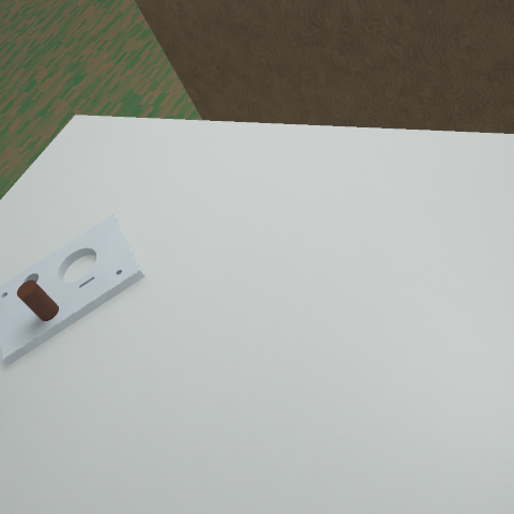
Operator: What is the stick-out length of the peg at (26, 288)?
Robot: 4.3 centimeters.
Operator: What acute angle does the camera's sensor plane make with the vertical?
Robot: 42 degrees.
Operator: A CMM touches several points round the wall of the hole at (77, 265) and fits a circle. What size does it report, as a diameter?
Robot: 5.1 centimeters.
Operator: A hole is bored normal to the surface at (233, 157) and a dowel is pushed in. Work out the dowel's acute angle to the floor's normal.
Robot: 0 degrees.
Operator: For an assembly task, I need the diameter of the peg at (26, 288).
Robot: 2.3 centimeters.
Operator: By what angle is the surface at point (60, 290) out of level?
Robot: 0 degrees.
